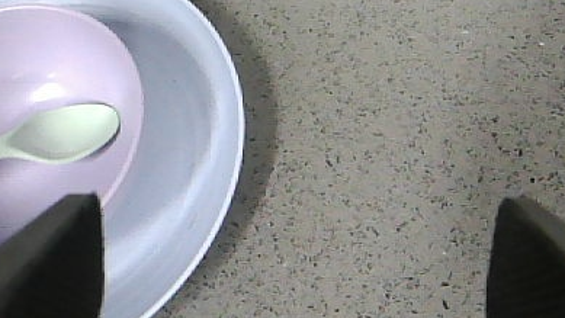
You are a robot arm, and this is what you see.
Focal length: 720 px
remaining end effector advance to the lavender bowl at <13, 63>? 26 cm
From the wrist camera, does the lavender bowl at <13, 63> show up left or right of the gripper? left
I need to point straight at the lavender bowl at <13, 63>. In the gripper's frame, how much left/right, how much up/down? left 15 cm, down 7 cm
